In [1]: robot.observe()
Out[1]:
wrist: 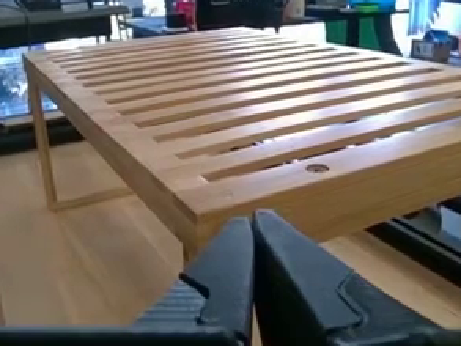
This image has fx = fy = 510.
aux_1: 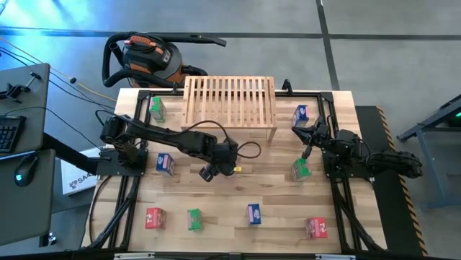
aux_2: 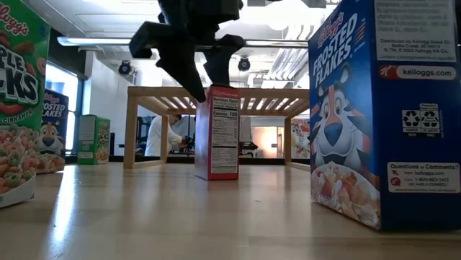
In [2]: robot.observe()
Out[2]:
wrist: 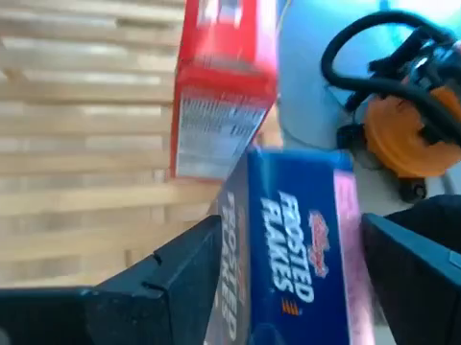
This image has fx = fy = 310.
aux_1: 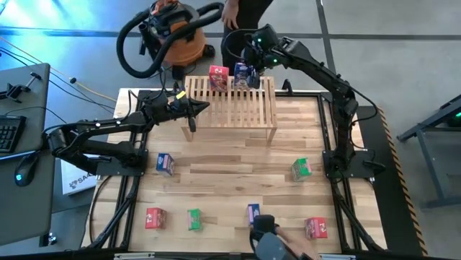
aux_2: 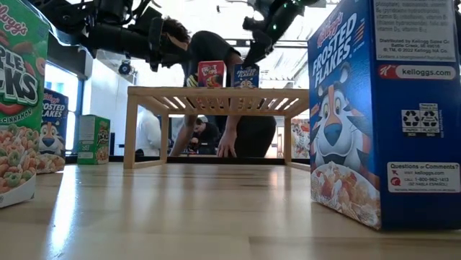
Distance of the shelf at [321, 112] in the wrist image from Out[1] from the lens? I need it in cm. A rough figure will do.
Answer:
27
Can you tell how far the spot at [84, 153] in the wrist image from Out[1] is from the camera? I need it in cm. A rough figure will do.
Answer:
70
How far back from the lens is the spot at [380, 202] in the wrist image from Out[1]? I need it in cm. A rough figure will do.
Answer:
21
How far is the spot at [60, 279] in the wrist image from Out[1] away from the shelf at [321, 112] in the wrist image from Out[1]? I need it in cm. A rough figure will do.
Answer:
28
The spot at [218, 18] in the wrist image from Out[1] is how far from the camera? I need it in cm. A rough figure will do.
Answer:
251
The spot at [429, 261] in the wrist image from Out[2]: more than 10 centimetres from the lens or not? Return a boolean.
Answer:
False
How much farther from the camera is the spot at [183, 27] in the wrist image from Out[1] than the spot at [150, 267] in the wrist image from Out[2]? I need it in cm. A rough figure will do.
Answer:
255
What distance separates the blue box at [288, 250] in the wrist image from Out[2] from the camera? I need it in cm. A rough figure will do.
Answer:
9
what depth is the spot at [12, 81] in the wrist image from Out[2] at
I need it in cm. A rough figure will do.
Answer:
24
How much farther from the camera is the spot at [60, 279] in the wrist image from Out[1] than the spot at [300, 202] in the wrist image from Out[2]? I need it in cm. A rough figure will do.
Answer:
33
